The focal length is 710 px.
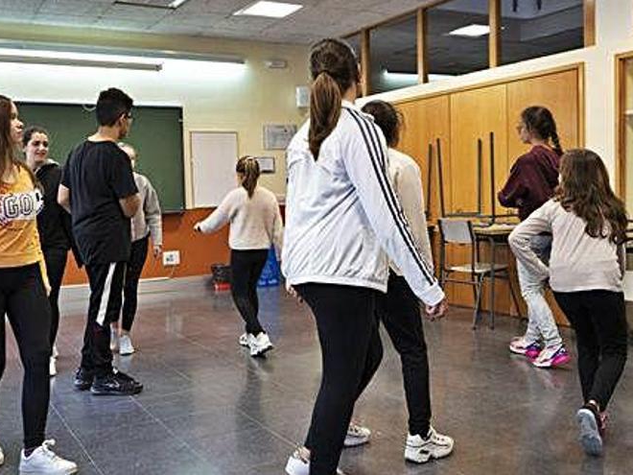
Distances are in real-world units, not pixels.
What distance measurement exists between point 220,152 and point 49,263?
4717mm

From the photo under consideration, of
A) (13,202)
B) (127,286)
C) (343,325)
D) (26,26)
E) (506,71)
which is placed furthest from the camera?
(26,26)

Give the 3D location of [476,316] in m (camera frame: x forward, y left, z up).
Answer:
(5.69, -1.27, -0.63)

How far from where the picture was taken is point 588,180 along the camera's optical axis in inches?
121

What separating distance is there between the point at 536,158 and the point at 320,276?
291 cm

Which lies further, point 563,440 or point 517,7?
point 517,7

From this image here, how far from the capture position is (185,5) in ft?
23.0

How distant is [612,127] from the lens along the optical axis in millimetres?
5324

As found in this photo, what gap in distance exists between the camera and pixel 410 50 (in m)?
8.51

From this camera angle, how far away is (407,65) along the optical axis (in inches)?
337

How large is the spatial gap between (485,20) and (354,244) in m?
6.05

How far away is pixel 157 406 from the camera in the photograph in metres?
3.73

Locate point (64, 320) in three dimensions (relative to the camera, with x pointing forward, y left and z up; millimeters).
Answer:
(6450, 2302, -763)

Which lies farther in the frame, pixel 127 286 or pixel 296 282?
pixel 127 286

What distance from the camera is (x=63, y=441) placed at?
3199 mm

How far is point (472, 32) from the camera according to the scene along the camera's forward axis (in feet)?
25.8

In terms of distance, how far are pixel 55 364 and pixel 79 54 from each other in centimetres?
425

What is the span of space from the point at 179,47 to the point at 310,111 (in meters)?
6.65

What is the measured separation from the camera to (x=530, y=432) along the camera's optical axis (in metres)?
3.20

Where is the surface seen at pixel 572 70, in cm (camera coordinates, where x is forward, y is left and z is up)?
(557, -199, 130)

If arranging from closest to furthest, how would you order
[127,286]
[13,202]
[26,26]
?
[13,202] → [127,286] → [26,26]

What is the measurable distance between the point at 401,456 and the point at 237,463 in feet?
2.21

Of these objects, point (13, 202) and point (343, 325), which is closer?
point (343, 325)
